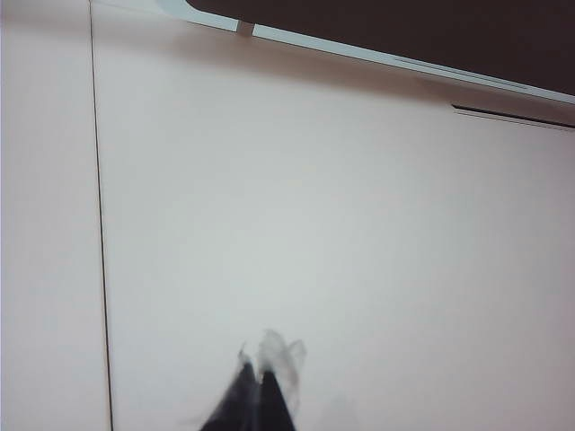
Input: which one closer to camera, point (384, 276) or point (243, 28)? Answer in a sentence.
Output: When point (384, 276) and point (243, 28) are compared by distance to the camera, the closer is point (384, 276).
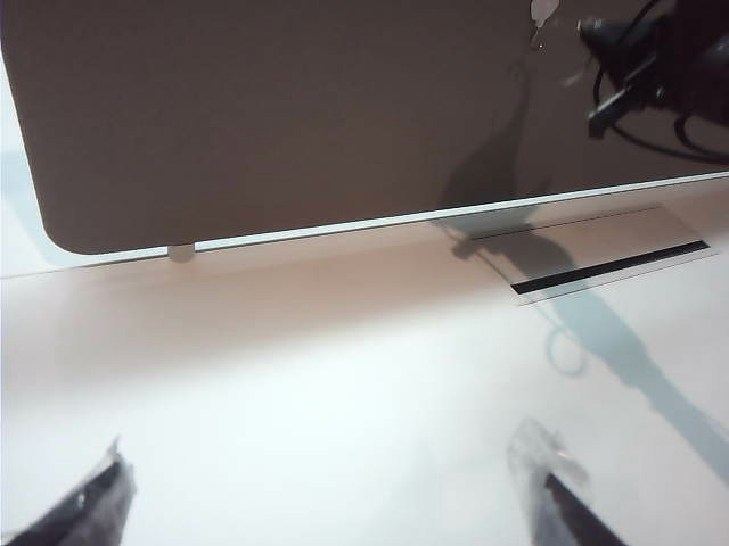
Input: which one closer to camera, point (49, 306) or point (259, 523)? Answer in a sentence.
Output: When point (49, 306) and point (259, 523) are compared by distance to the camera, the closer is point (259, 523).
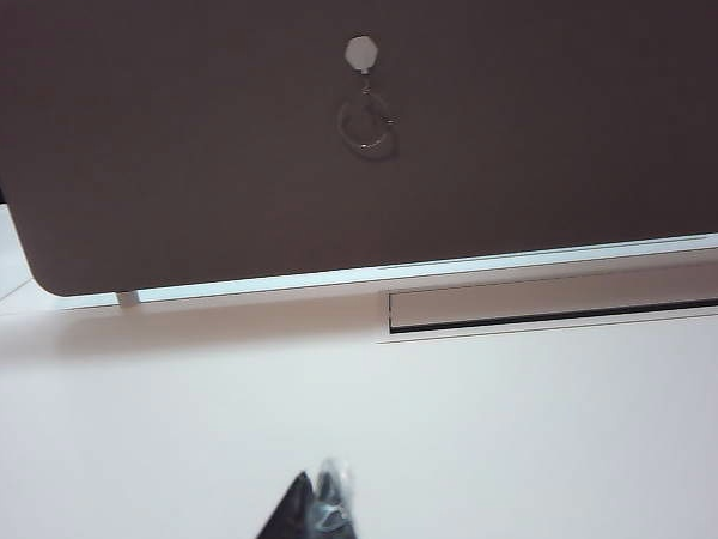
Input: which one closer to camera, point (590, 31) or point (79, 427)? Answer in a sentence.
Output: When point (590, 31) and point (79, 427) are compared by distance to the camera, the closer is point (79, 427).
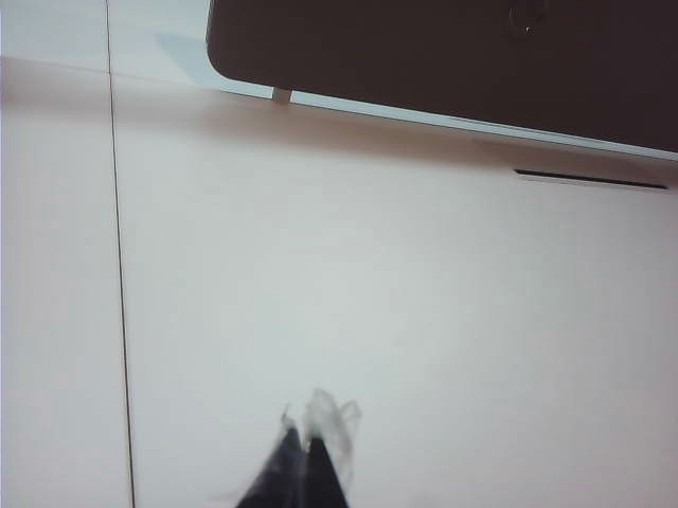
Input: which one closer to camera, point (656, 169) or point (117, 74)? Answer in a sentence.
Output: When point (656, 169) and point (117, 74) are compared by distance to the camera, the closer is point (117, 74).
